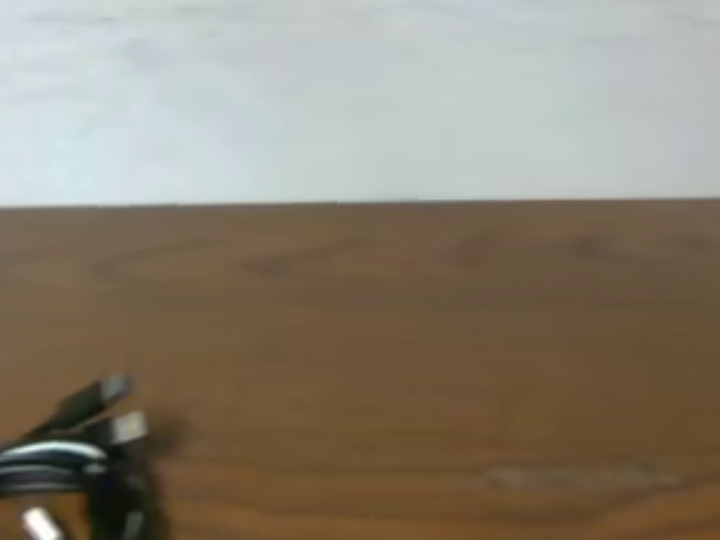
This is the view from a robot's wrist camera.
Query: i need the depth for the spot at pixel column 208, row 531
Give it in cm. Just the number.
Result: 33.1
Query: Does the pale wall at pixel column 418, row 31 appear deeper in the image than the spot at pixel column 421, row 511? Answer yes or no.
Result: Yes
Query: How far from the spot at pixel column 356, row 461 is the pale wall at pixel column 418, row 31? Give it in cm. Just the number.
Result: 31.5
Query: Tell me how far into the scene the spot at pixel column 661, row 191 sits, measured from the camera. Give it in cm. Just the number.
Result: 58.3
